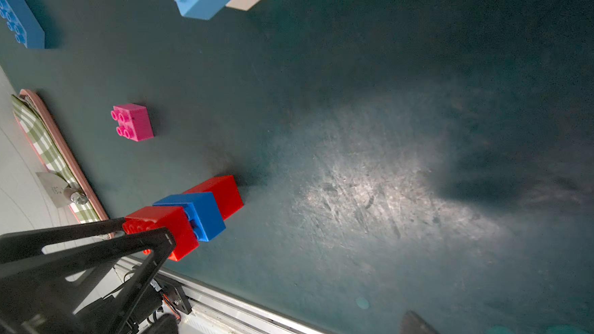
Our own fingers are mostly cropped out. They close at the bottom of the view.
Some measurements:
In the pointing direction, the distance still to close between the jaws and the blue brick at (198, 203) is 4 inches.
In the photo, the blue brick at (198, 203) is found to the left of the gripper.
